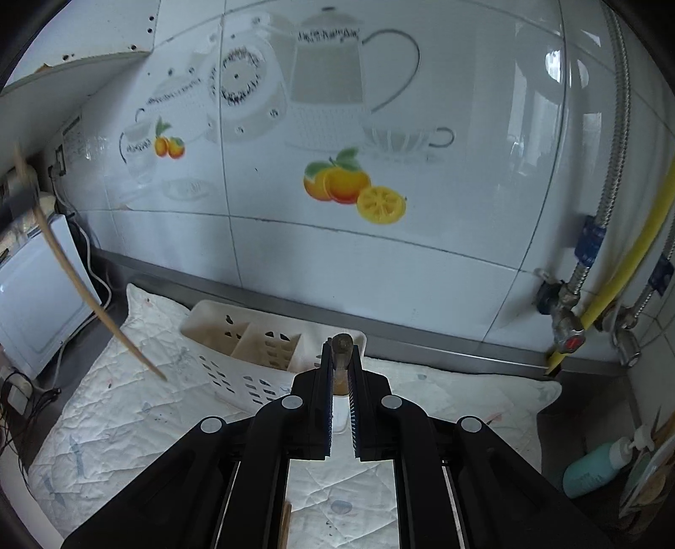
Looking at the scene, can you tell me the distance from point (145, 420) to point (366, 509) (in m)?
0.33

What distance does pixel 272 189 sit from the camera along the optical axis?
9.82 inches

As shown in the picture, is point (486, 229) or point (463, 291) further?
point (463, 291)

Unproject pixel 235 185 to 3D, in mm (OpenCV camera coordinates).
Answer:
(-113, -113, 258)

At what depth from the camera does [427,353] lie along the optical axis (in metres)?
0.29

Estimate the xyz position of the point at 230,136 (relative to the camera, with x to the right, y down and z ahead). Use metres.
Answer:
(-0.112, -0.158, 0.223)

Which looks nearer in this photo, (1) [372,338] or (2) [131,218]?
(1) [372,338]

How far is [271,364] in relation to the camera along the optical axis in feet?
1.03

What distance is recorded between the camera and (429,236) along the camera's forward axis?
0.767 ft

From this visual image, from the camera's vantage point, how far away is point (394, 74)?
0.15 m

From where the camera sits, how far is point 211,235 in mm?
311

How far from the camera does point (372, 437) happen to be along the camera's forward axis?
0.07 metres

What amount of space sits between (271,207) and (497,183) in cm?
22.6

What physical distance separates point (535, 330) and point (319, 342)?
0.27m

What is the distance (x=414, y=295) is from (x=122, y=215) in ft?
1.67

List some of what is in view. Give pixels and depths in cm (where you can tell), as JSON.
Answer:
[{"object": "appliance", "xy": [38, 296]}, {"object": "brown-tipped utensil", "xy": [342, 351], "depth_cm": 11.5}, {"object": "white slotted utensil basket", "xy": [236, 368], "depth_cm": 23.0}, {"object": "white quilted cloth", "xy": [127, 414]}, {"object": "teal pump bottle", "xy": [591, 469]}, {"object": "caddy", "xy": [262, 346], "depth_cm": 29.7}]

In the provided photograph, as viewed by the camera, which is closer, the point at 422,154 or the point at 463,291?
the point at 422,154

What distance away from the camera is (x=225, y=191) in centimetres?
26.5
